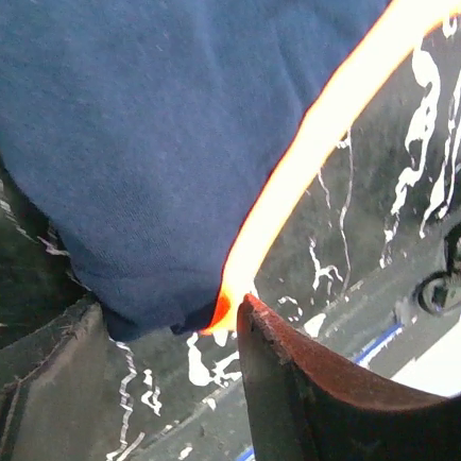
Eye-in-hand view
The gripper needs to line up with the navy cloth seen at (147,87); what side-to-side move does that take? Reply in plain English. It comes to 0.6cm left.
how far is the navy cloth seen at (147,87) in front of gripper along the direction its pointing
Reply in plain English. 2.7cm ahead.
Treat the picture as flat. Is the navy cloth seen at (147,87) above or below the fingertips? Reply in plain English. In the picture, the navy cloth seen at (147,87) is above the fingertips.
